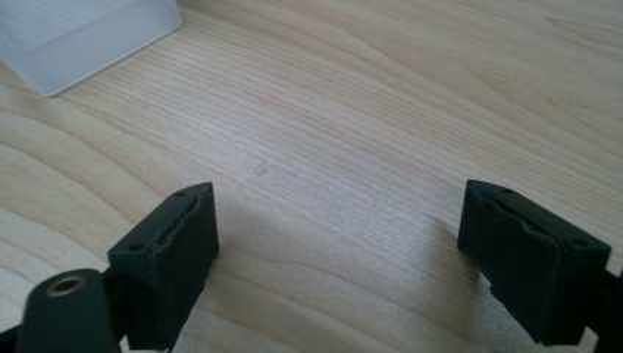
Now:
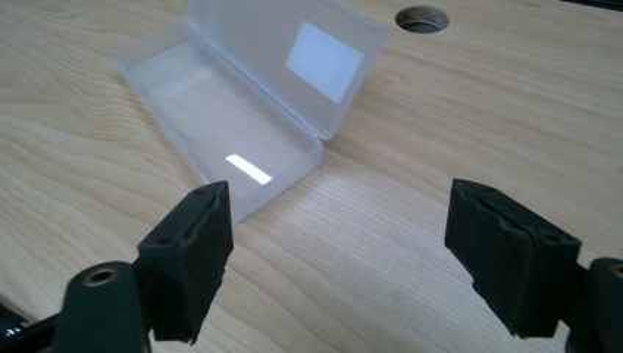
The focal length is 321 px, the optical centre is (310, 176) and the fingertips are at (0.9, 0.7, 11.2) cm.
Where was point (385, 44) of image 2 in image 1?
out of view
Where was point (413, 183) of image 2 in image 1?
[301, 42]
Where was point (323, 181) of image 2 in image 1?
[180, 45]
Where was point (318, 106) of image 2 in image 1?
out of view
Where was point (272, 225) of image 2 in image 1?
[99, 98]
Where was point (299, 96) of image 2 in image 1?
out of view
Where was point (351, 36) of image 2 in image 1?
out of view
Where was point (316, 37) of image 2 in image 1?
out of view
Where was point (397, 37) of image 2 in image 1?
out of view
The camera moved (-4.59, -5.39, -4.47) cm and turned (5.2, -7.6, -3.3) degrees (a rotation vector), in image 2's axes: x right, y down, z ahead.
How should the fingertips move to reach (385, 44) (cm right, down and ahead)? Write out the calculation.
Match in image 1: out of view, so can't triangulate
Depth by eye ≈ 28.6 cm
Right of the camera = (x - centre x) · depth / focal length = (385 - 310) · 28.6 / 321 = 6.7 cm
Down from the camera = (y - centre y) · depth / focal length = (44 - 176) · 28.6 / 321 = -11.8 cm
Offset = (right, down, depth) - fingertips = (6.7, -11.8, 28.6) - (0.9, 0.7, 11.2) = (5.8, -12.5, 17.4) cm
Would closing now pinch that exact spot? no
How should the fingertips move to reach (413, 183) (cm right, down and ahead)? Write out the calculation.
Match in image 1: (301, 42)
Lens distortion: small
Corrected for the turn = (301, 42) rotated by (-5.2, 7.6, 3.3) degrees = (350, 75)
Parallax in y = 75 - 183 = -108 px
Pixels from centre = 75 - 176 = -101 px
Depth = (focal length · move down - pixels from centre · move ahead) / parallax = (321 · (-5.39) - (-101) · (-4.47)) / (-108) = (-1730.19 - 451.47) / (-108) = -2181.66 / (-108) = 20.2 cm
Right of the camera = (x - centre x) · depth / focal length = (413 - 310) · 20.2 / 321 = 6.5 cm
Down from the camera = (y - centre y) · depth / focal length = (183 - 176) · 20.2 / 321 = 0.4 cm
Offset = (right, down, depth) - fingertips = (6.5, 0.4, 20.2) - (0.9, 0.7, 11.2) = (5.6, -0.3, 9.0) cm
Would closing now pinch that exact spot? no
